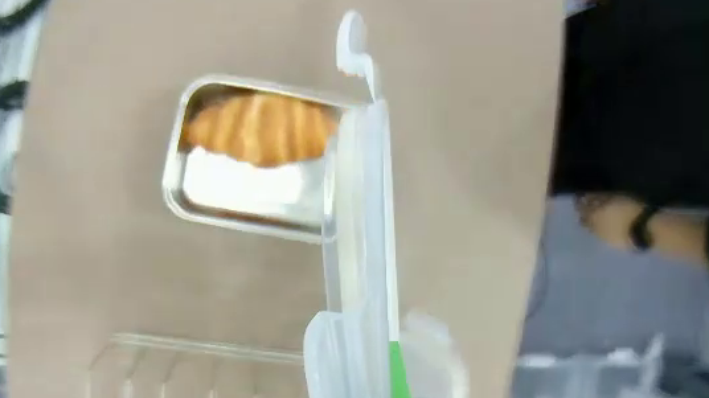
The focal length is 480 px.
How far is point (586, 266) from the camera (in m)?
1.585
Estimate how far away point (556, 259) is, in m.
1.553
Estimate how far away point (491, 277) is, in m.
0.541
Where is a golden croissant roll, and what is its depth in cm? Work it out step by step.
Position in the image: (262, 130)
Edge pixels: (252, 163), (266, 94)
Size in the image = sqrt((266 - 252)**2 + (163 - 94)**2) = 70 px
Real size ~ 6.3 cm
Depth = focal length * real size / size in the image = 480 * 6.3 / 70 = 43.2 cm
